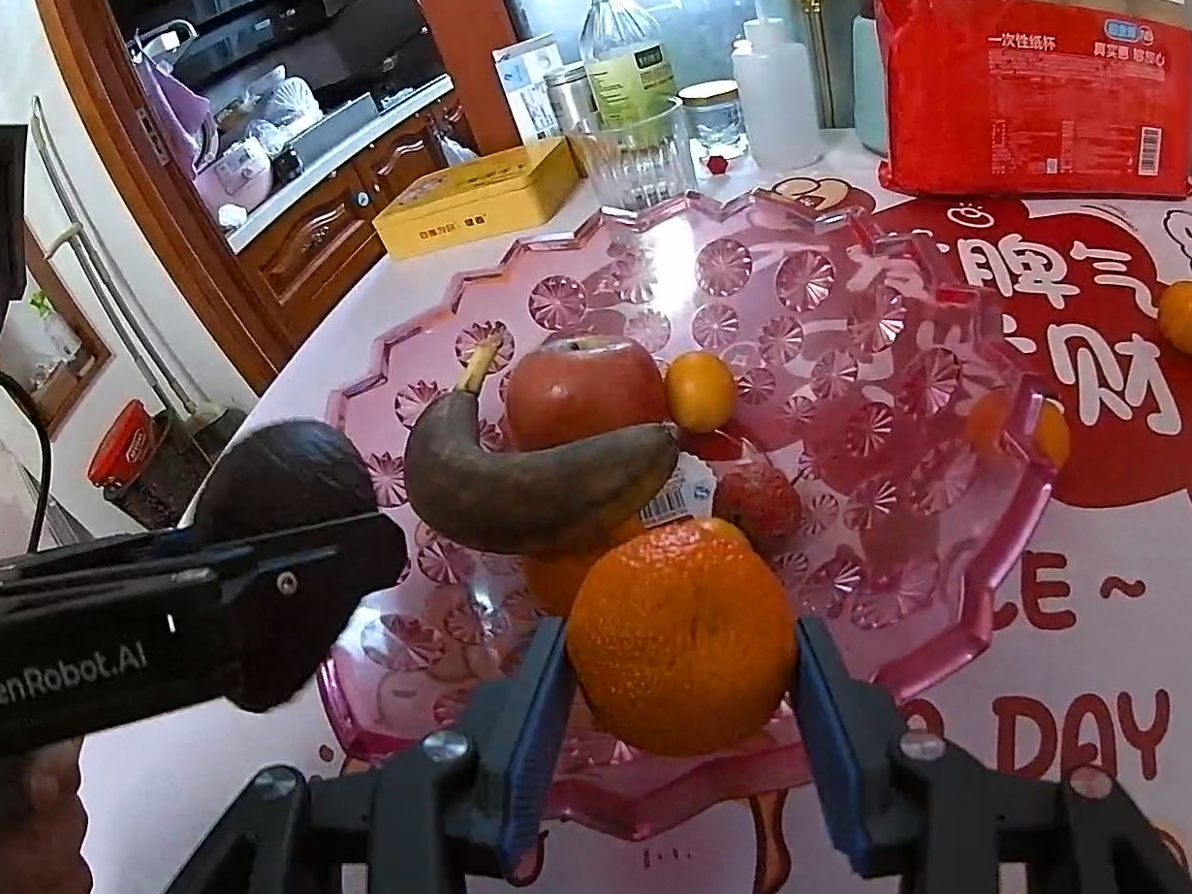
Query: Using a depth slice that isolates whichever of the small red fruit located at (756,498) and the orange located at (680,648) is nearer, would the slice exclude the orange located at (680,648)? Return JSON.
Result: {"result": "no"}
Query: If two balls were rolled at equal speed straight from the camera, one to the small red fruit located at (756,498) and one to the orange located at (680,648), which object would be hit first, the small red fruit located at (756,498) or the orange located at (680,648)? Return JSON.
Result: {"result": "the orange"}
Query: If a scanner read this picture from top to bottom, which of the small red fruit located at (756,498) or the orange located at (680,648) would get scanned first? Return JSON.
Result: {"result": "the small red fruit"}
